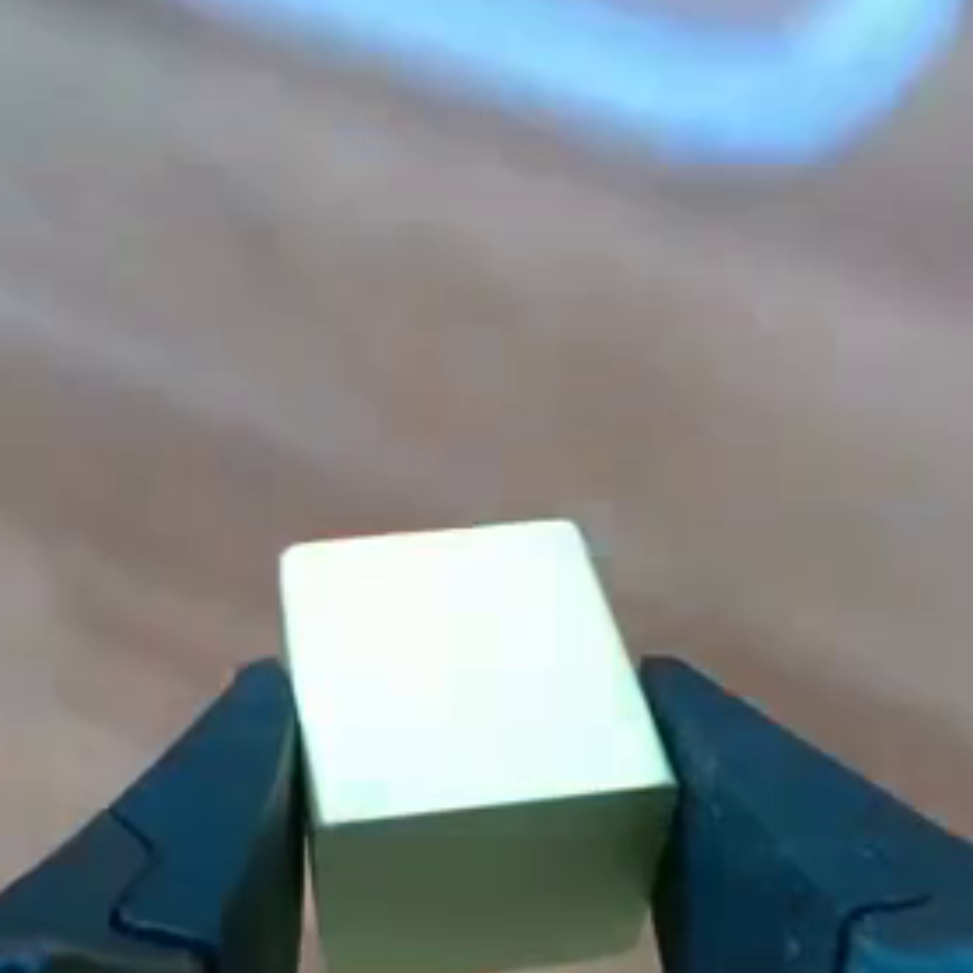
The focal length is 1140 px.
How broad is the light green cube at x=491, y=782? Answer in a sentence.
In reality, the light green cube at x=491, y=782 is 28 mm wide.
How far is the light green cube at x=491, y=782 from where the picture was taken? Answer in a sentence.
The light green cube at x=491, y=782 sits 85 mm from the camera.
